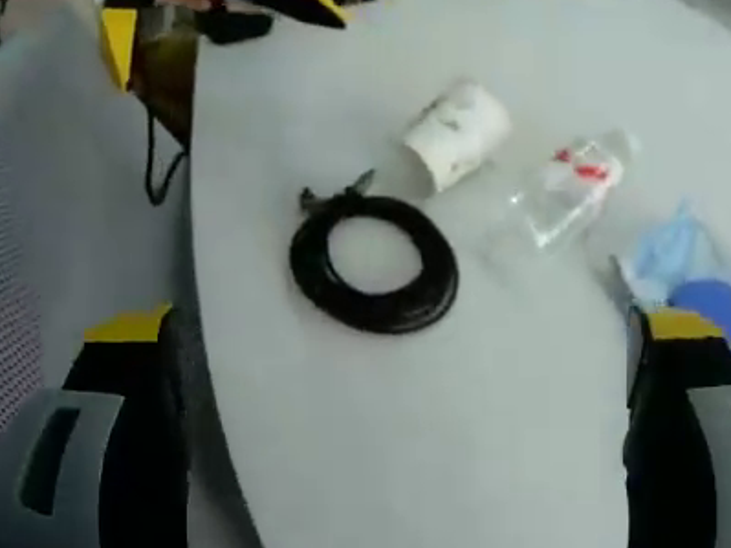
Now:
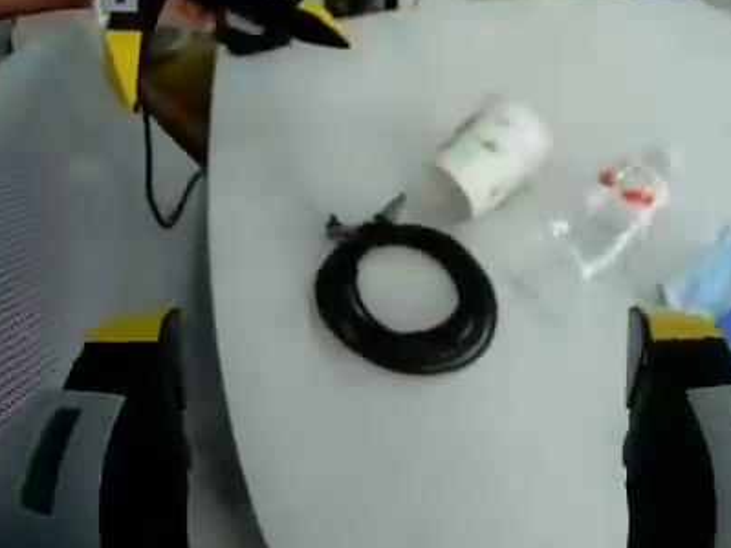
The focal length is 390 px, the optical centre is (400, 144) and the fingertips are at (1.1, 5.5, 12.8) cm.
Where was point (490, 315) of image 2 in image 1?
[452, 280]
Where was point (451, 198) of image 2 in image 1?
[416, 173]
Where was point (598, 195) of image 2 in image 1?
[554, 171]
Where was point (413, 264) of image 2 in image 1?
[380, 233]
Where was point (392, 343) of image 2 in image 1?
[362, 304]
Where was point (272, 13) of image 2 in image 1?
out of view
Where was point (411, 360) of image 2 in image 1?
[379, 320]
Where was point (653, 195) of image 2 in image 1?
[607, 171]
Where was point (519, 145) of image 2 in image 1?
[480, 125]
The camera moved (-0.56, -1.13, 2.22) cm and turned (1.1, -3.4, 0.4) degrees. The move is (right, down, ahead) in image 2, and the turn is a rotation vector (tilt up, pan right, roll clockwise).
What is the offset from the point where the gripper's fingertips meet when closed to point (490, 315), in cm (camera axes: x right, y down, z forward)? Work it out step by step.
In image 1: (452, 280)
Lens distortion: too large to triangulate
Depth by eye: about 21.5 cm
Right of the camera: about 5.4 cm
Down from the camera: about 10.3 cm
From the fingertips = (right, down, depth) - fingertips = (5.4, 10.3, 21.5) - (1.1, 5.5, 12.8) = (4.3, 4.8, 8.7) cm
Between the fingers? no
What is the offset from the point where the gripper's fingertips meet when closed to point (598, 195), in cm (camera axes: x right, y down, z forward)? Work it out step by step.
In image 1: (554, 171)
Lens distortion: too large to triangulate
Depth by eye: about 23.1 cm
Right of the camera: about 13.0 cm
Down from the camera: about 3.3 cm
From the fingertips = (right, down, depth) - fingertips = (13.0, 3.3, 23.1) - (1.1, 5.5, 12.8) = (11.9, -2.2, 10.3) cm
Between the fingers? no
